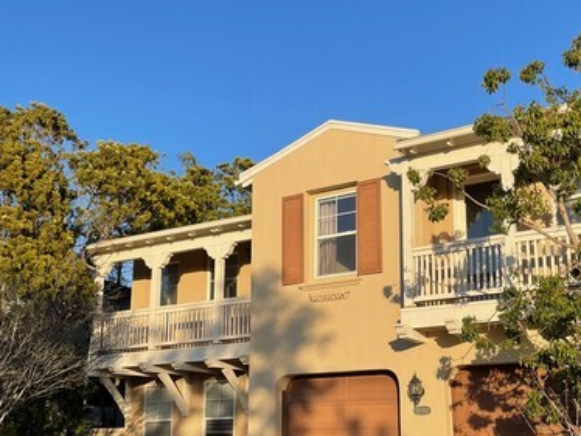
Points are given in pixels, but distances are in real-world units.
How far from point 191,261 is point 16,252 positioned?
13.9ft

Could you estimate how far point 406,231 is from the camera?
13.1 metres

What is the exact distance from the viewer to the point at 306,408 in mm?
14712

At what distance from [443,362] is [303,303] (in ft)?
11.0

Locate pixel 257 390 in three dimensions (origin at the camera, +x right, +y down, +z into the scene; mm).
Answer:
(-689, 3551, 15128)

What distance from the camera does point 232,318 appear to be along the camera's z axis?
16494 mm

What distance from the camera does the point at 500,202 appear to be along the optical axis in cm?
935

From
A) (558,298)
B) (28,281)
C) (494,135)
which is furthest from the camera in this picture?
(28,281)

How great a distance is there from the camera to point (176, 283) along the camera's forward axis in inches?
776

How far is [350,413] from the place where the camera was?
1415 cm

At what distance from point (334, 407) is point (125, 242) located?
7.54 m

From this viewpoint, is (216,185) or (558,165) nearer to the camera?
(558,165)

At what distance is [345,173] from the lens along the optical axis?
15022mm

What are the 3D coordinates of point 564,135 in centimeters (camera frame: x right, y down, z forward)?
(335, -101, 898)

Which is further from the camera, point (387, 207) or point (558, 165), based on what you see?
point (387, 207)

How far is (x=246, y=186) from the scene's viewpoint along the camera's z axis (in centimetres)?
1743

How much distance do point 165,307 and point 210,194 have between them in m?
9.65

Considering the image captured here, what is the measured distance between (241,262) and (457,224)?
6.60 m

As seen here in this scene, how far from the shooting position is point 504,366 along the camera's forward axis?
40.8 ft

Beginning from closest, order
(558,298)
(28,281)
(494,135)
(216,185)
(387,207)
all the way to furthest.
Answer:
(558,298) < (494,135) < (387,207) < (28,281) < (216,185)

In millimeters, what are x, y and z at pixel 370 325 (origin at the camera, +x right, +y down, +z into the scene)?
(1514, 2026, 13864)

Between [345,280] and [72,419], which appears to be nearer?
[345,280]

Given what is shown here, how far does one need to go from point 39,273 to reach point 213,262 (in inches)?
164
